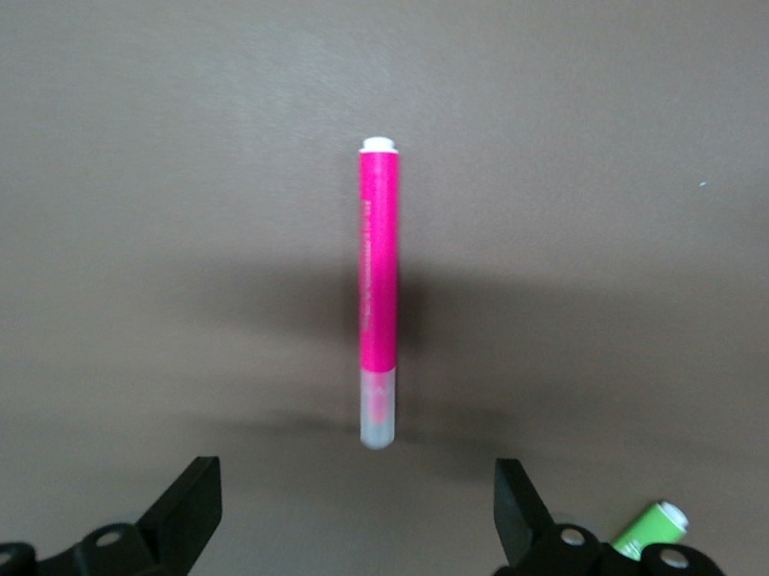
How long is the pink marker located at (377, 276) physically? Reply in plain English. That's around 0.142 metres.
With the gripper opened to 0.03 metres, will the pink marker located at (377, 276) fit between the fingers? Yes
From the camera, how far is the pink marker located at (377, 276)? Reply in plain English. It's roughly 0.200 metres from the lens.
